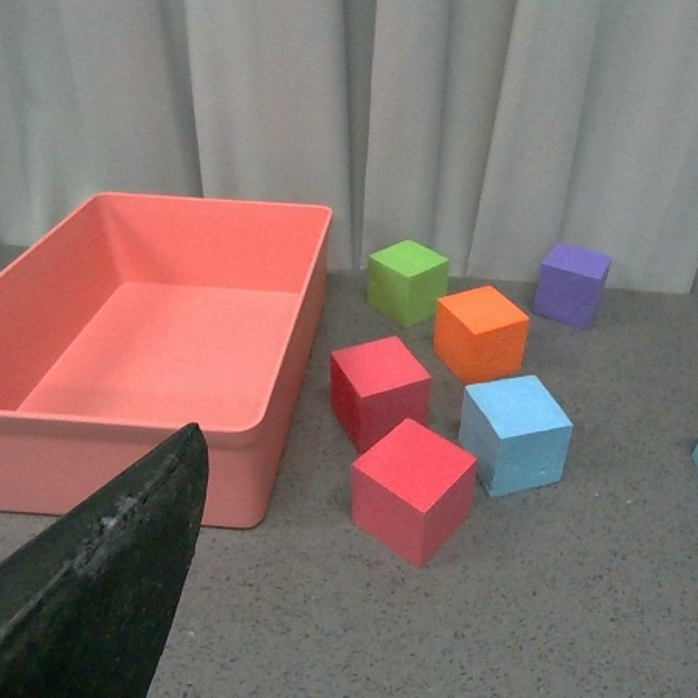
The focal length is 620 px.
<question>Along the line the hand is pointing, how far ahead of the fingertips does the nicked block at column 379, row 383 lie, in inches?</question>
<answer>Around 11.8 in forward.</answer>
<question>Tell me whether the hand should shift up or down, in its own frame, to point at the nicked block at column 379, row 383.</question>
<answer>The gripper should go down.</answer>
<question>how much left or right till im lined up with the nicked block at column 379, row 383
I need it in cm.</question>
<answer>Just about 2.8 cm to the left.</answer>
